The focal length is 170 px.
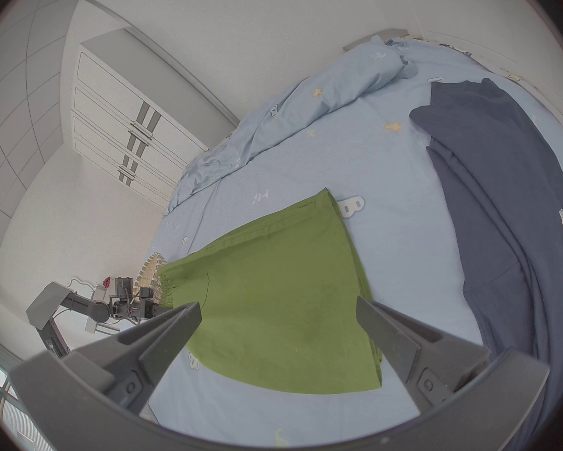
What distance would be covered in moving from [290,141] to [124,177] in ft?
7.824

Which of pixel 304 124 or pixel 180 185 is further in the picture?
pixel 180 185

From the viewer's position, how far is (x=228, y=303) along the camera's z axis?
26.8 centimetres

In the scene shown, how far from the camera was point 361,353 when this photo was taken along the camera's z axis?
134 millimetres

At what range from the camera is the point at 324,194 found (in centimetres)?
28.1

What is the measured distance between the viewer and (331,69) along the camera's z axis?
0.412 metres

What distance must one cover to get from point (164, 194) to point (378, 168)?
7.672 feet

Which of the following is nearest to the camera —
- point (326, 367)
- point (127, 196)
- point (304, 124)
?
point (326, 367)

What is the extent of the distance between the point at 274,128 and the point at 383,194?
43.5 cm

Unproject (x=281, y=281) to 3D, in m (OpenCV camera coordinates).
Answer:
(0.001, 0.085, 0.246)

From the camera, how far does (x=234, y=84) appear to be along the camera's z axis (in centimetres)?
115.3

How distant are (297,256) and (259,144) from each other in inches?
17.63

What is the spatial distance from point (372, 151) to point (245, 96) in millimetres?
1500

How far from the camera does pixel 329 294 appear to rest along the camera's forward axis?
19.9 centimetres

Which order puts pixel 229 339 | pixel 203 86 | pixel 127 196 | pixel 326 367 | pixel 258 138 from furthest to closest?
1. pixel 127 196
2. pixel 203 86
3. pixel 258 138
4. pixel 229 339
5. pixel 326 367

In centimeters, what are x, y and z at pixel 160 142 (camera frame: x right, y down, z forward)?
(-105.0, -72.6, 116.0)

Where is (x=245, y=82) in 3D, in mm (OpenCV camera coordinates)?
(-294, -1214, 1143)

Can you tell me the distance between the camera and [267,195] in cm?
40.2

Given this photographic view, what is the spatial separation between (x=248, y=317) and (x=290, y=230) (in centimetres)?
15.7

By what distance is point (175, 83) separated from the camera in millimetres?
992

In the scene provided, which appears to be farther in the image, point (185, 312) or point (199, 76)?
point (199, 76)

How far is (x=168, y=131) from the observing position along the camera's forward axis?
1.067 meters

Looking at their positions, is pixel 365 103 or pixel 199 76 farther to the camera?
pixel 199 76
